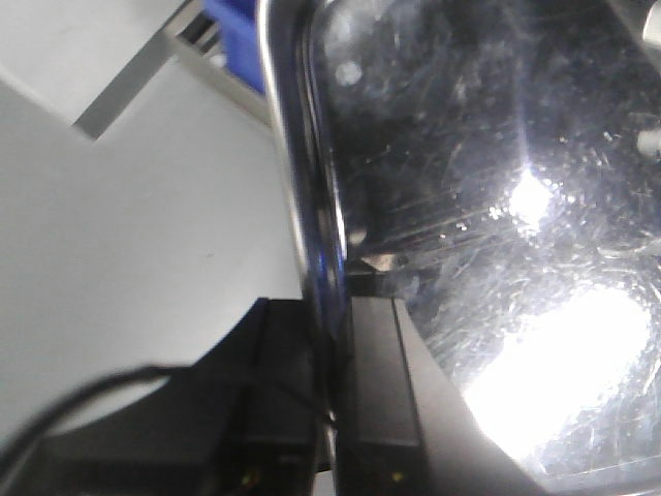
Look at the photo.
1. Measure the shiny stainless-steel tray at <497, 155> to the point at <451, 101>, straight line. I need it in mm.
21 mm
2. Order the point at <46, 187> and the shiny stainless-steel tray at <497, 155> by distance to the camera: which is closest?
the shiny stainless-steel tray at <497, 155>
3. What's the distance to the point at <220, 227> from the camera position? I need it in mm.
1044 mm
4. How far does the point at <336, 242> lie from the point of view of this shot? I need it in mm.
128 mm
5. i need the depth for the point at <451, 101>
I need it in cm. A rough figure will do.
14 cm
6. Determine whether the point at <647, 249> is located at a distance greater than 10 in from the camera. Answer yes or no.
no
